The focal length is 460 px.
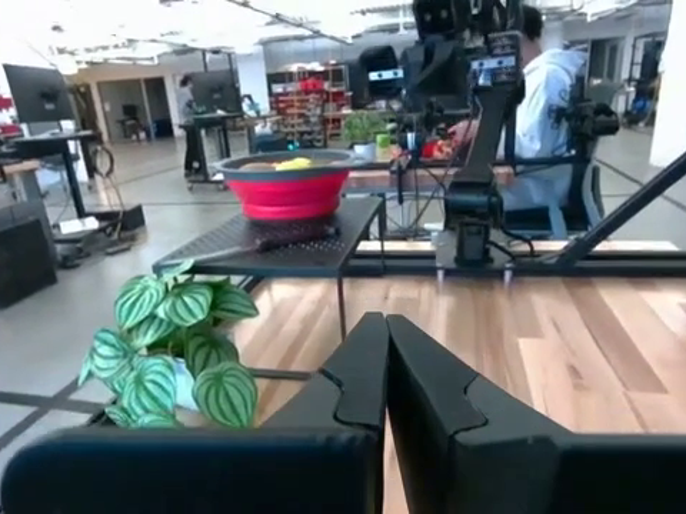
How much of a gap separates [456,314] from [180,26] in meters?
5.619

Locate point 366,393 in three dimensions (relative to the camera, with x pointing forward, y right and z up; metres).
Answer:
(0.068, 0.003, -0.020)

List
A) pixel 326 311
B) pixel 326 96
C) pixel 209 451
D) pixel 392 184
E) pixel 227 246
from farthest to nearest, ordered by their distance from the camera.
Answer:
1. pixel 326 96
2. pixel 392 184
3. pixel 326 311
4. pixel 227 246
5. pixel 209 451

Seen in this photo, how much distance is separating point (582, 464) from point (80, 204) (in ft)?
17.925

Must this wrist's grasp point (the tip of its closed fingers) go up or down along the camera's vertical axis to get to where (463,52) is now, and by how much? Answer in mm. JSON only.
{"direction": "up", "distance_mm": 242}

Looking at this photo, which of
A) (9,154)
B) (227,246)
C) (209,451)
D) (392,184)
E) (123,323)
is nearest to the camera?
(209,451)

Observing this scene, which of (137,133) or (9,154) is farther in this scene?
(137,133)

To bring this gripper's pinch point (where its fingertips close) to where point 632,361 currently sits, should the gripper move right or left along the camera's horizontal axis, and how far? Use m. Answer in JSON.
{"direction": "right", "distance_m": 0.312}

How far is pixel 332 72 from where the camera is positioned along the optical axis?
5403 mm

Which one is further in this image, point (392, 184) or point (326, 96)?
point (326, 96)

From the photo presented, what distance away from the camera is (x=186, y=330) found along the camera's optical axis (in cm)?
44.3

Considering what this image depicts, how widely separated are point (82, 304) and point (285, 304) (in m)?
3.042

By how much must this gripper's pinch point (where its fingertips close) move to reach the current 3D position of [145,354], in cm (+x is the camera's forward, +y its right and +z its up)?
(33.3, -20.0, -7.4)

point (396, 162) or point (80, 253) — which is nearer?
point (396, 162)

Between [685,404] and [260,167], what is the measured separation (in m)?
0.550

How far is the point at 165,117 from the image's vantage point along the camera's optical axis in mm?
5696

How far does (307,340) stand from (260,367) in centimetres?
7.9

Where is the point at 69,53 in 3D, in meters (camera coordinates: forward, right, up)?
(5.026, -2.967, 2.208)

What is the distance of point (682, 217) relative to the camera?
3765 millimetres

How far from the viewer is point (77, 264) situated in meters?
4.034

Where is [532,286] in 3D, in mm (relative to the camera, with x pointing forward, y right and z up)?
(722, 297, -46)

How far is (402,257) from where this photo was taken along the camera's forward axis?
0.845 m

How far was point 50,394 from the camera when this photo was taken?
2171 mm

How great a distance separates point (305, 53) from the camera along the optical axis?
559.0cm

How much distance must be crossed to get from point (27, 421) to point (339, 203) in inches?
79.58

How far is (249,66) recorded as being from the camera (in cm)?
563.3

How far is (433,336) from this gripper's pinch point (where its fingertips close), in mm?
512
